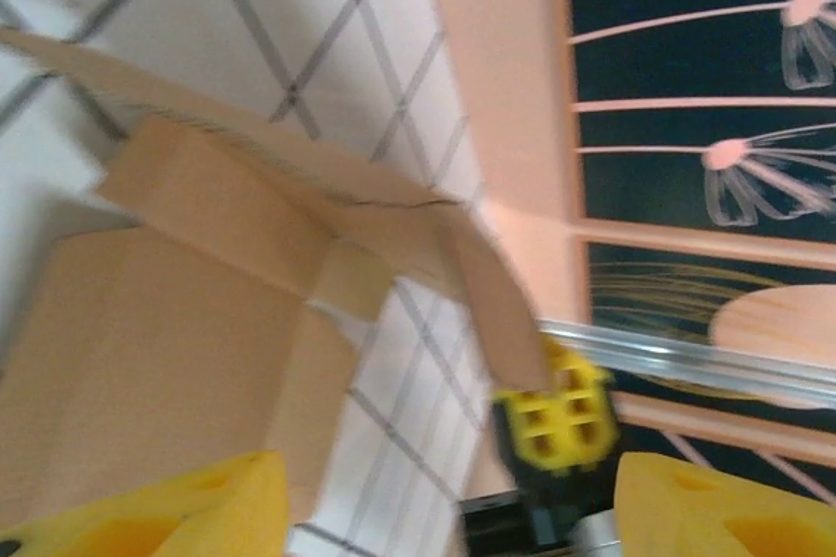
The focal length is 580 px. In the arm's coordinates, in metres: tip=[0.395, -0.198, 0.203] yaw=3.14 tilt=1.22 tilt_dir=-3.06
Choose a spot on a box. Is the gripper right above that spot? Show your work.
Box: pixel (162, 350)
Going straight down, the gripper lands: left of the picture
Gap right in the picture ≈ 0.109 m
Gap up in the picture ≈ -0.073 m
Picture right, in the arm's axes = (cos(yaw), sin(yaw)) = (cos(3.14), sin(3.14)) = (-1.000, 0.002)
Picture up, in the arm's axes = (-sin(yaw), cos(yaw)) = (-0.002, -1.000)
Move = gap right · picture right + gap up · picture up = 0.109 · (-1.000, 0.002) + (-0.073) · (-0.002, -1.000) = (-0.109, 0.073) m
Target = tip + move = (0.395, -0.198) + (-0.109, 0.073) = (0.286, -0.125) m
Distance to move = √((-0.109)² + 0.073²) = 0.131 m
Lined up (within 0.02 m)? 0.131 ≥ 0.02, so no
